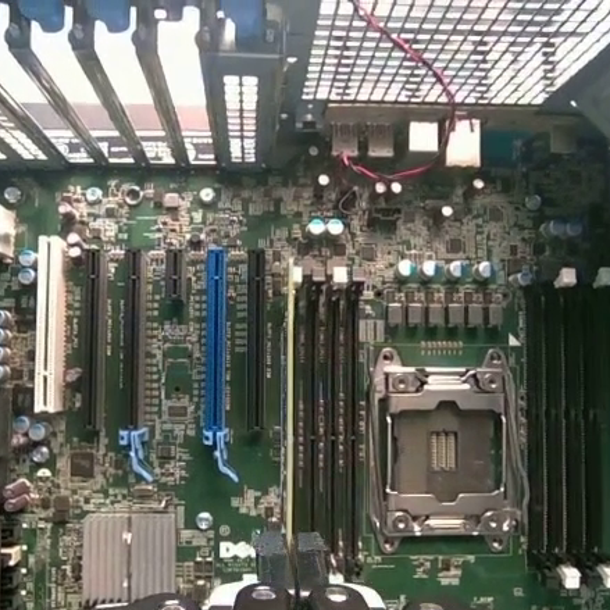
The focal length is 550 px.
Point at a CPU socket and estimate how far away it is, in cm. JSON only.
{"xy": [439, 449], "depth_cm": 27.7}
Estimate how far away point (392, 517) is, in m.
0.271
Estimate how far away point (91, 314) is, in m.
0.269
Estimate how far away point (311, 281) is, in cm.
26.4
